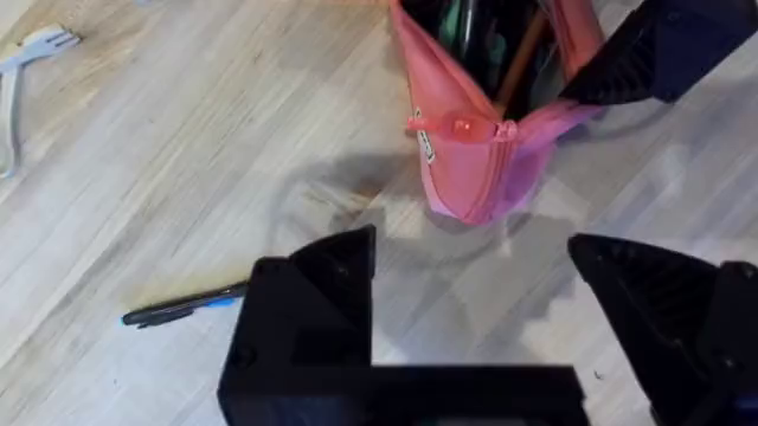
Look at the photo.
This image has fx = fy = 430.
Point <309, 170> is 0.00 meters above the table.
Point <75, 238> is 0.00 meters above the table.
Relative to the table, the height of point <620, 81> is 0.09 meters.
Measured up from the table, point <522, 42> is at 0.04 meters.
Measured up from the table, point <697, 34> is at 0.13 meters.
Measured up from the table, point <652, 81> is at 0.10 meters.
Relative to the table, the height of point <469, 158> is 0.08 meters.
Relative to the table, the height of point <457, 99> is 0.08 meters.
